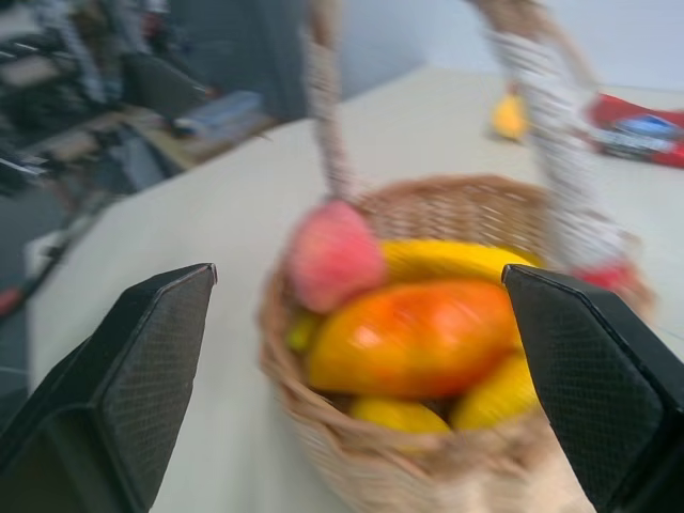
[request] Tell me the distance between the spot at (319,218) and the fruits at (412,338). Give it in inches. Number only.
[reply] 3.3
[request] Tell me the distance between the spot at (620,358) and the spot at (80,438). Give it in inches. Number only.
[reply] 3.0
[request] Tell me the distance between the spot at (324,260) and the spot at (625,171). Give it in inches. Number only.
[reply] 15.0
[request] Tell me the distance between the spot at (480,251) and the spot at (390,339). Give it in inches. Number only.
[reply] 2.8
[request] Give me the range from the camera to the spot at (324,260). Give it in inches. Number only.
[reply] 8.7
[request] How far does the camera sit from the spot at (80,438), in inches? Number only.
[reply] 2.2
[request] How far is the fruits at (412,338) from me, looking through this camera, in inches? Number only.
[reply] 7.7
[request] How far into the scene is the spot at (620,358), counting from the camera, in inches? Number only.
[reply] 2.4
